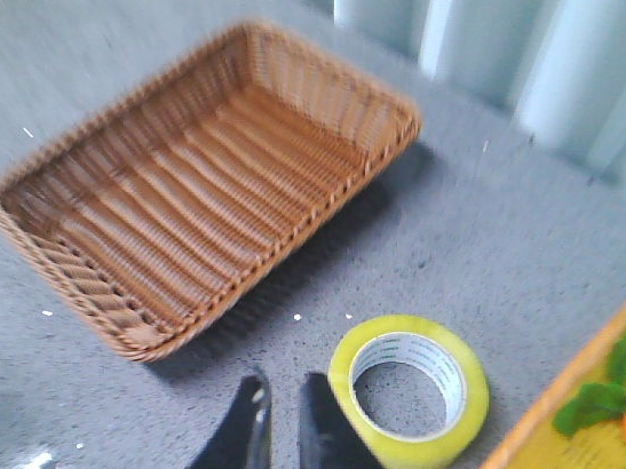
Is the brown basket @ (159,211) narrow enough to go between the gripper's fingers at their full opening of 40 centimeters? -> yes
Which horizontal direction should the brown basket @ (159,211) be moved so that it is in the centre of the image, not off to one side? -> right
